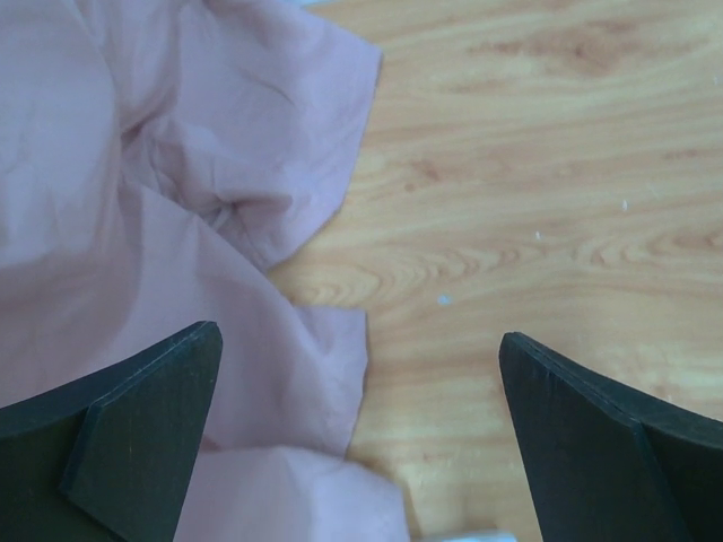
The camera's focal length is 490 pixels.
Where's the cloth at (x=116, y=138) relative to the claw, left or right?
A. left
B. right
A. left
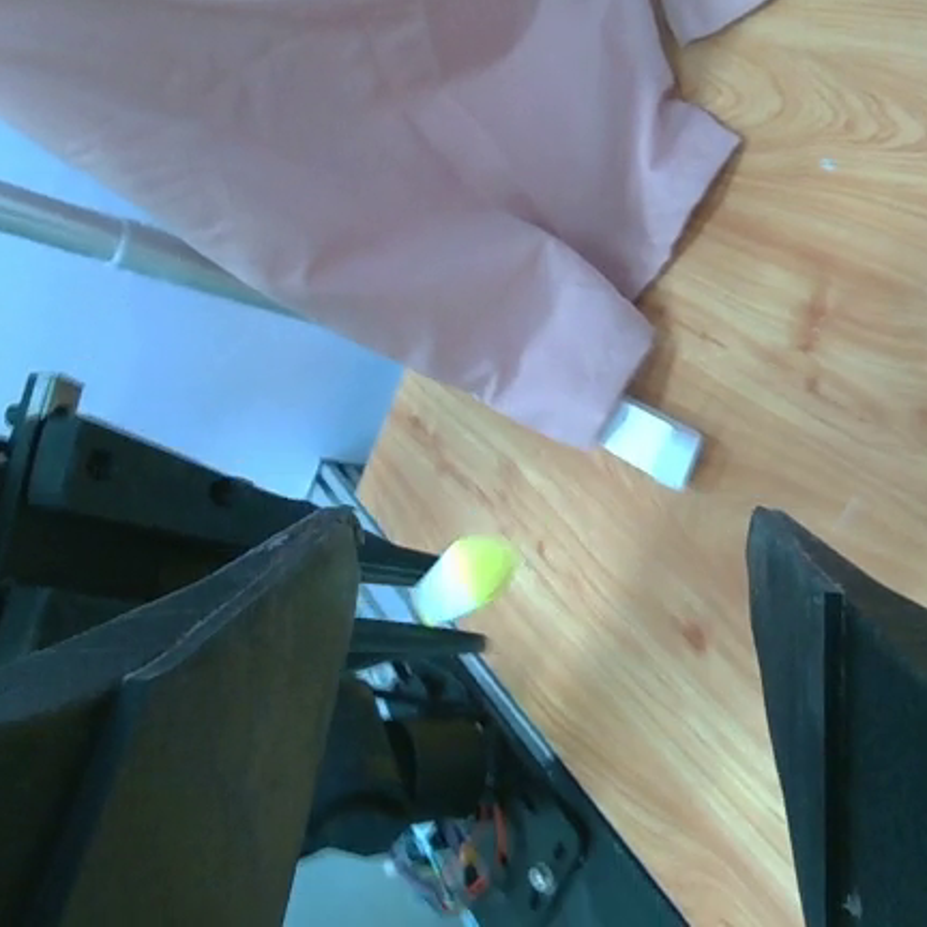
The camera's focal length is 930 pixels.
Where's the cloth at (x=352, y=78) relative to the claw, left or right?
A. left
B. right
A. left
